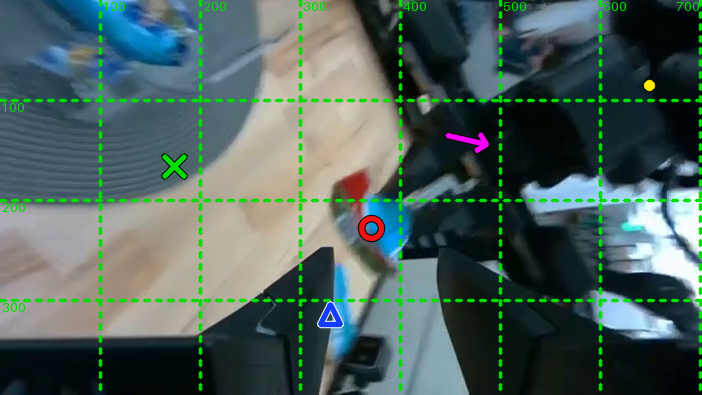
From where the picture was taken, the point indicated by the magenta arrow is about 0.201 meters away.
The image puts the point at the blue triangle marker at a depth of 0.097 meters.
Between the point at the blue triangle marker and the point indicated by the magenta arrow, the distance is 0.146 meters.
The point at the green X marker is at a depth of 0.294 meters.
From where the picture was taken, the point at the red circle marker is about 0.158 meters away.
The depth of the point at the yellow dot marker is 0.189 meters.
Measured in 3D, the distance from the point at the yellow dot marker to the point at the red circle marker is 0.172 meters.
